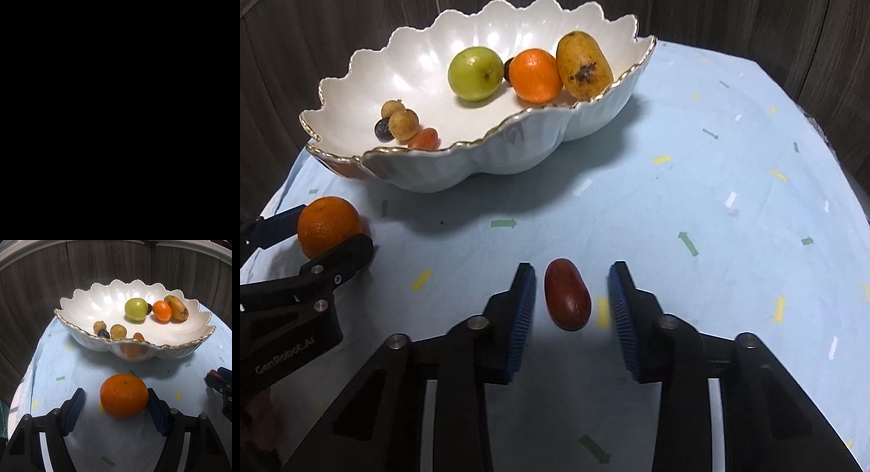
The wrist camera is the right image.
Tell me the width of the dark red oval fruit at pixel (567,295) in the real world. Give it in cm. Reply in plain English.
=> To fit around the dark red oval fruit at pixel (567,295), the fingers should spread 1.9cm.
From the camera's point of view, is the spotted yellow fruit at pixel (582,64) or the dark red oval fruit at pixel (567,295) farther away? Reply in plain English.
=> Comparing the spotted yellow fruit at pixel (582,64) and the dark red oval fruit at pixel (567,295), the more distant object is the spotted yellow fruit.
Of the light blue cloth at pixel (725,247) and the green fruit at pixel (475,74), which is a longer way from the camera? Reply in plain English.
=> Seen from the camera, of the light blue cloth at pixel (725,247) and the green fruit at pixel (475,74) the further one is the green fruit.
